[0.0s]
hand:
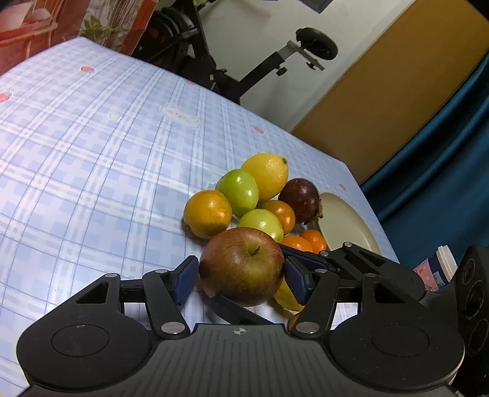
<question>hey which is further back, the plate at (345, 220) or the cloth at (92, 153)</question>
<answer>Looking at the plate at (345, 220) and the cloth at (92, 153), the one further back is the plate.</answer>
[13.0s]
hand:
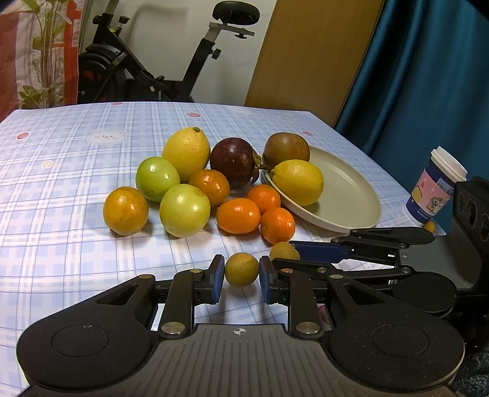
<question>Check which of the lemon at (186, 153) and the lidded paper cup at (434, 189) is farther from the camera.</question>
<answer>Of the lemon at (186, 153) and the lidded paper cup at (434, 189), the one farther from the camera is the lidded paper cup.</answer>
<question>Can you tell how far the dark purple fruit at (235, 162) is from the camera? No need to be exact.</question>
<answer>The range from the camera to the dark purple fruit at (235, 162) is 24 cm.</answer>
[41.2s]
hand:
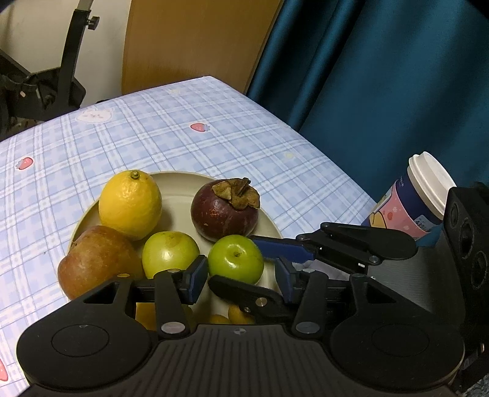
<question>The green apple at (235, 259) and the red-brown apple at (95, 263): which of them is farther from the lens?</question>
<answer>Comparing the green apple at (235, 259) with the red-brown apple at (95, 263), the object at greater depth is the green apple.</answer>
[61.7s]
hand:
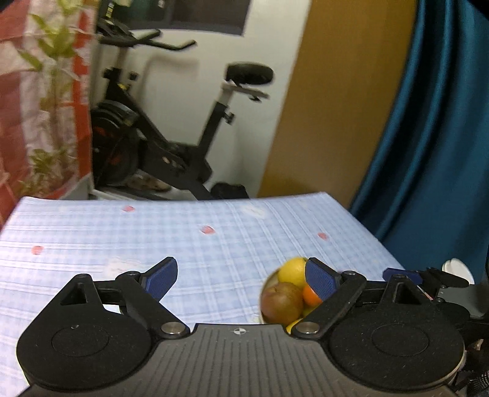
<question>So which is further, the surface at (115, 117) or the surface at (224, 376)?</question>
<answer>Out of the surface at (115, 117) and the surface at (224, 376), the one further from the camera is the surface at (115, 117).</answer>
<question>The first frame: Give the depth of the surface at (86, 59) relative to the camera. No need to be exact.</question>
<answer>The picture puts the surface at (86, 59) at a depth of 27 cm.</answer>
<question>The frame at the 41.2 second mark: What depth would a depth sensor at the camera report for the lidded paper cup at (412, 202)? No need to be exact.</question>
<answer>From where the picture was taken, the lidded paper cup at (412, 202) is about 19 cm away.</answer>
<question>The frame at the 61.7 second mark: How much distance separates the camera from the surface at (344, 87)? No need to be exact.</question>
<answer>The surface at (344, 87) appears at a camera distance of 50 cm.</answer>
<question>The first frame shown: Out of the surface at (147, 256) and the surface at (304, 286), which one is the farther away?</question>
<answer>Of the surface at (147, 256) and the surface at (304, 286), the one with the larger depth is the surface at (147, 256).</answer>
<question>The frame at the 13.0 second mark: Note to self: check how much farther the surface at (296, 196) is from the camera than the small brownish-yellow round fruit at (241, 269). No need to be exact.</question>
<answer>The depth offset of the surface at (296, 196) relative to the small brownish-yellow round fruit at (241, 269) is 12 cm.</answer>
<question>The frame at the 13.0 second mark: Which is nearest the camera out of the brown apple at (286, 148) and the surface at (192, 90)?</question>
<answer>Looking at the brown apple at (286, 148) and the surface at (192, 90), the camera sits closer to the brown apple at (286, 148).</answer>
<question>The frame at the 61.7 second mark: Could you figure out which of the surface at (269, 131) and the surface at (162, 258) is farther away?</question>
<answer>Seen from the camera, of the surface at (269, 131) and the surface at (162, 258) the further one is the surface at (269, 131).</answer>
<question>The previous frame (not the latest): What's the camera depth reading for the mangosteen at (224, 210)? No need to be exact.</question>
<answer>The camera is separated from the mangosteen at (224, 210) by 17 cm.</answer>
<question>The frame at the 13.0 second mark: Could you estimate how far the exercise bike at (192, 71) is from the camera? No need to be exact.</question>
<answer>The depth at the exercise bike at (192, 71) is 89 cm.</answer>
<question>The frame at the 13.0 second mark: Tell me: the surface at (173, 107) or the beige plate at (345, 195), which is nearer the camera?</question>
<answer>Of the surface at (173, 107) and the beige plate at (345, 195), nearest the camera position is the beige plate at (345, 195).</answer>
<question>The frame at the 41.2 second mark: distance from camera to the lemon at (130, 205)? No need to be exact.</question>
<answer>The depth at the lemon at (130, 205) is 14 cm.</answer>
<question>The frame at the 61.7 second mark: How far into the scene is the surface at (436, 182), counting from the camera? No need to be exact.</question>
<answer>The surface at (436, 182) is at a depth of 39 cm.</answer>
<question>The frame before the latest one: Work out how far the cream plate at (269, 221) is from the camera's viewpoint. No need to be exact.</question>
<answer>Relative to the camera, the cream plate at (269, 221) sits at a depth of 22 cm.</answer>
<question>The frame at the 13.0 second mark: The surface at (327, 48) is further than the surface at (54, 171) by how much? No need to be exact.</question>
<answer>The depth of the surface at (327, 48) exceeds that of the surface at (54, 171) by 32 cm.</answer>
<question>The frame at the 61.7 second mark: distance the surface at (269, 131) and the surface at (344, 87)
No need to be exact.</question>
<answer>In the real scene, the surface at (269, 131) and the surface at (344, 87) are separated by 72 cm, point to point.</answer>
